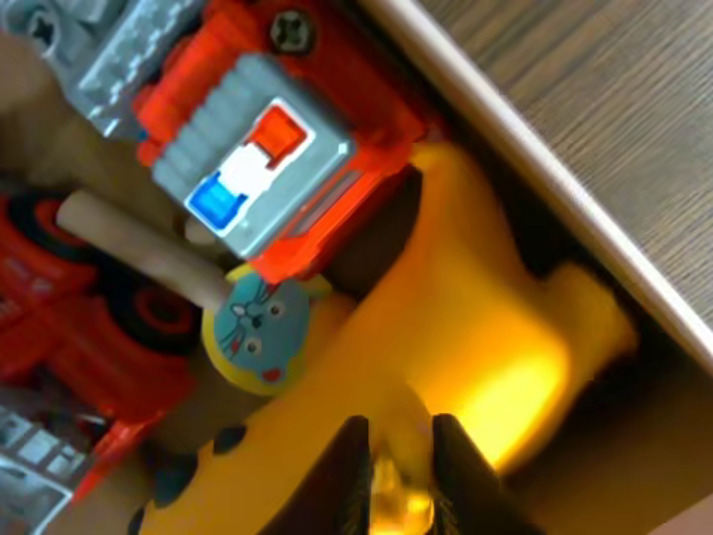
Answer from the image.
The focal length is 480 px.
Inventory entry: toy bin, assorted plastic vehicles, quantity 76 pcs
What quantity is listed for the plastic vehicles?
The listed quantity is 76 pcs.
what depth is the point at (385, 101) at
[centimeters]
Approximately 10.9 centimeters.
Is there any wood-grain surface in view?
Yes, there's a brown wood-grain surface at the top right.
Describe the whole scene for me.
A container on a wood-grain surface holds red vehicle toys, grey plastic parts and a big orange-yellow toy with black spots. A round piece with a blue animal face and a wooden stick sits between them. Dark gripper tips are visible at the bottom.
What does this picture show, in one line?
A close-up of assorted toys in an open container, with dark gripper tips at the bottom edge.
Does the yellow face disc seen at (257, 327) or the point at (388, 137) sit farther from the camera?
Farther: the yellow face disc seen at (257, 327)
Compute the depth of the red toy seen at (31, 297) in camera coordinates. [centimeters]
Estimated at 15.0 centimeters.
